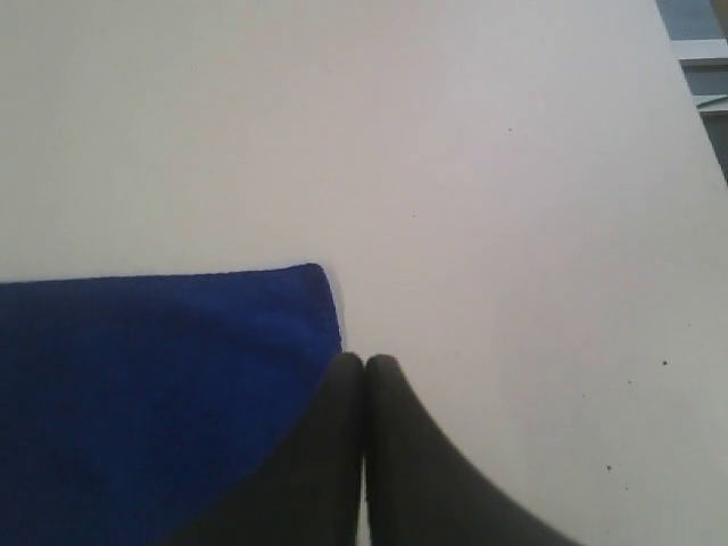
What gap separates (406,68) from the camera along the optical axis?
0.312m

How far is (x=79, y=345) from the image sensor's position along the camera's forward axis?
238 mm

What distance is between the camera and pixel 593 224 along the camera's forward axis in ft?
0.949

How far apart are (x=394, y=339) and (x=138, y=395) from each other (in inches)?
4.37

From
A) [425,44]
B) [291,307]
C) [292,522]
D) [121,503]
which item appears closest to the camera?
[292,522]

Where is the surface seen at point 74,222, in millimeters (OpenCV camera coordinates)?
(-132, -12, 258)

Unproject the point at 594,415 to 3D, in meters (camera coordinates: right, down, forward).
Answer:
(0.104, 0.075, 0.253)

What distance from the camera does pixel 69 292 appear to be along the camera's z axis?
0.246 m

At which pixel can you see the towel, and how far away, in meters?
(147, 387), 0.235 meters

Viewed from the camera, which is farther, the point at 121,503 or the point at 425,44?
the point at 425,44

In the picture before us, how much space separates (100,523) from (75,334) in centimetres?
7.6

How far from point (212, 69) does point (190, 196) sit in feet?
0.243

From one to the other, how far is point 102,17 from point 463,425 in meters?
0.276

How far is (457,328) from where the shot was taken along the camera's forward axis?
0.261 metres

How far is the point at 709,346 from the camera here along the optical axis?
0.892 ft

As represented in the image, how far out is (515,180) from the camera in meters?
0.294

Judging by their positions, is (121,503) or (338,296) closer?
(121,503)

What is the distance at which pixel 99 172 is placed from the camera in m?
0.268
